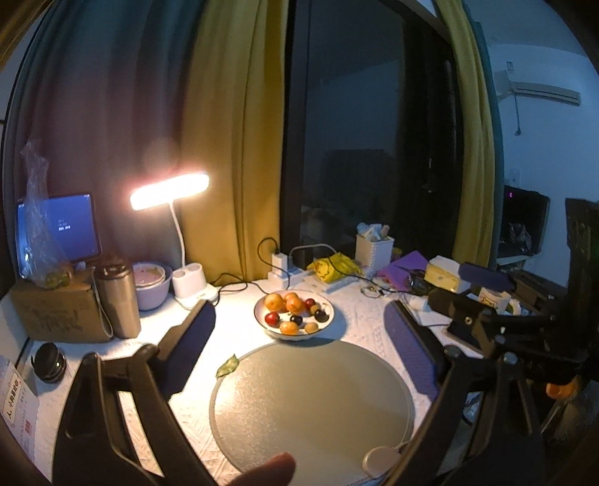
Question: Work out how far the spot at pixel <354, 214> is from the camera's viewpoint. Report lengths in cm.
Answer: The depth is 94cm.

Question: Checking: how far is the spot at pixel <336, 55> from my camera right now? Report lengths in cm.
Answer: Somewhere near 65cm.

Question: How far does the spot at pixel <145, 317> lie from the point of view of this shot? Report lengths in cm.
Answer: 43cm from the camera.

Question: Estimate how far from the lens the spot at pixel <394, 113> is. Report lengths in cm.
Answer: Looks like 91cm.

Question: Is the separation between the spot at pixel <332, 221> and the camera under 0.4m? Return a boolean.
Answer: false

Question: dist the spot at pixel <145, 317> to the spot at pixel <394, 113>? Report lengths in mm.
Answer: They're about 1233mm apart.

